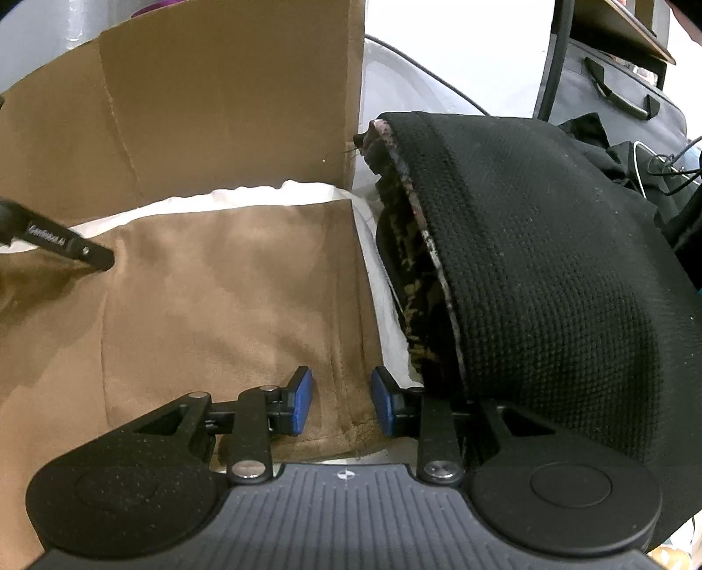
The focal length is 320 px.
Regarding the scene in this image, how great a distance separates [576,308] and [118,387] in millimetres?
214

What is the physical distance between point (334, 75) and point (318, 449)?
262 millimetres

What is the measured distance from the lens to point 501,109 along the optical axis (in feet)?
0.878

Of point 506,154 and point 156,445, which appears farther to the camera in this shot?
point 506,154

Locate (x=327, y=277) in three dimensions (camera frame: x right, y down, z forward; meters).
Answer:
(-0.011, -0.014, 0.210)

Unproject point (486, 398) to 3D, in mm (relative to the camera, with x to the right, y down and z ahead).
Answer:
(43, 30, 90)

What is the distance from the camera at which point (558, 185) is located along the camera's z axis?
11.5 centimetres

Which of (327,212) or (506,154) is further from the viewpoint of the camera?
(327,212)

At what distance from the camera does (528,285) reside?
9.1 cm

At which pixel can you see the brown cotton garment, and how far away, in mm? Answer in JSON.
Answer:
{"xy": [228, 281], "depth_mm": 206}

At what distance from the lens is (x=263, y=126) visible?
252 mm

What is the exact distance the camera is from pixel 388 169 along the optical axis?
0.684ft

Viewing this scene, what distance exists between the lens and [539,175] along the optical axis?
4.63 inches

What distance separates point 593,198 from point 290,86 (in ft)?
0.762

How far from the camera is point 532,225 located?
10.1cm

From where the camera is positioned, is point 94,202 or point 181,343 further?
point 94,202

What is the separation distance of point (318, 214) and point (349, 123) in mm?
92

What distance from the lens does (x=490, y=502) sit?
0.045 metres
